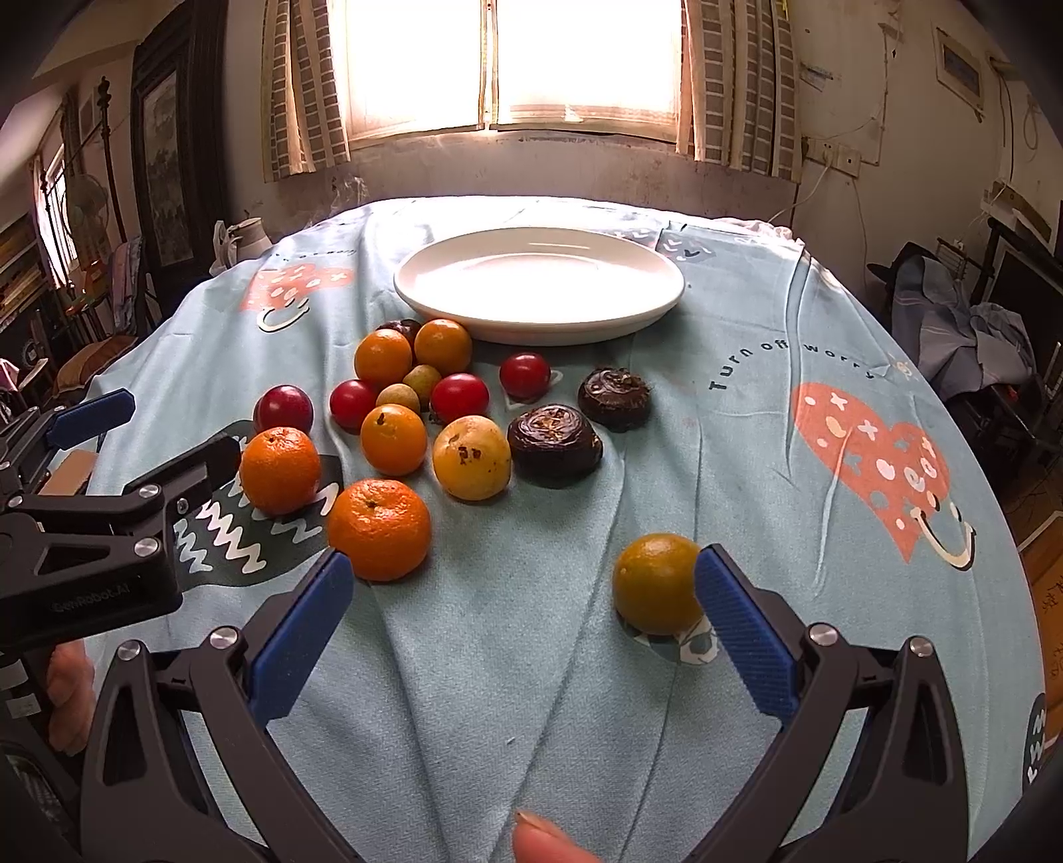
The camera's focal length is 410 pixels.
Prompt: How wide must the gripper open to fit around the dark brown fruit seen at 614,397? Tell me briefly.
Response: Approximately 4.2 cm.

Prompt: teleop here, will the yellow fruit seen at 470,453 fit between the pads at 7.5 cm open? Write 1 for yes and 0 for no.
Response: 1

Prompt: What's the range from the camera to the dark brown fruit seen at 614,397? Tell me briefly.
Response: That's 22.3 cm.

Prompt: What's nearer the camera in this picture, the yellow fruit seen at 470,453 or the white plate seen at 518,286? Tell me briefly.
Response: The yellow fruit is nearer the lens.

